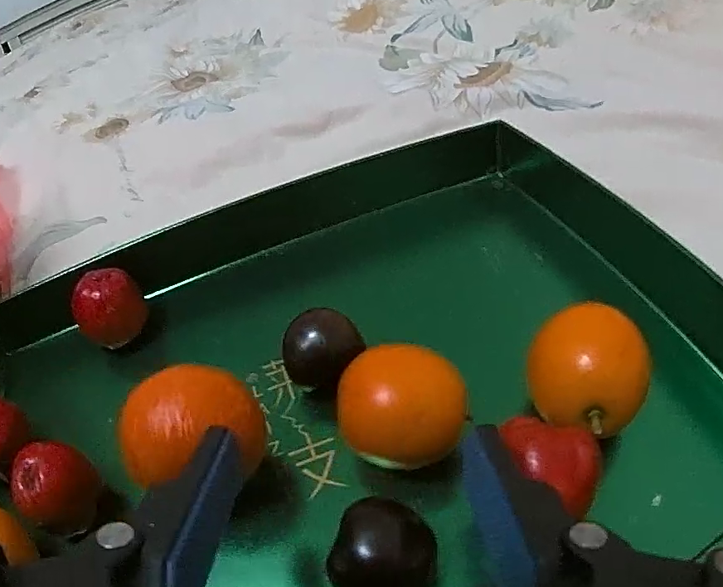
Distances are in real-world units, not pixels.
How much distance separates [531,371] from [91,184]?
328mm

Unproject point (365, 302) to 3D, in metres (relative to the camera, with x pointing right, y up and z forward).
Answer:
(0.002, -0.004, 0.211)

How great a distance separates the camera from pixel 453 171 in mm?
261

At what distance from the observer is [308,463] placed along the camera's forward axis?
0.519 feet

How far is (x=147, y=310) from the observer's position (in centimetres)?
21.5

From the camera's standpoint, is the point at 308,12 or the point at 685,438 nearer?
the point at 685,438

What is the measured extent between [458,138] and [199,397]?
0.187 metres

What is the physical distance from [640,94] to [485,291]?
21.0 centimetres

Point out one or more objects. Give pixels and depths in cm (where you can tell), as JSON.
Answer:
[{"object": "blurred orange", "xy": [401, 405], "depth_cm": 12.8}, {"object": "green tray", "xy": [532, 171], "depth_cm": 23.9}, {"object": "blurred mandarin", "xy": [192, 425]}]

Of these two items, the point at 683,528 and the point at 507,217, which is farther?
the point at 507,217

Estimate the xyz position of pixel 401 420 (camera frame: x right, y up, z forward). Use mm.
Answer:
(10, -33, 128)

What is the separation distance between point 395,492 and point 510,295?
95 millimetres

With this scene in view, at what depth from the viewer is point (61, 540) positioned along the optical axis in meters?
0.142

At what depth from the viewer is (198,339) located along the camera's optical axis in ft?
0.685

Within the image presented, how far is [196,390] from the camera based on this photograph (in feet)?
0.443

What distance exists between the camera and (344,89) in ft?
1.193

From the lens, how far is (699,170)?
0.229 metres

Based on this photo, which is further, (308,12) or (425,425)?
(308,12)
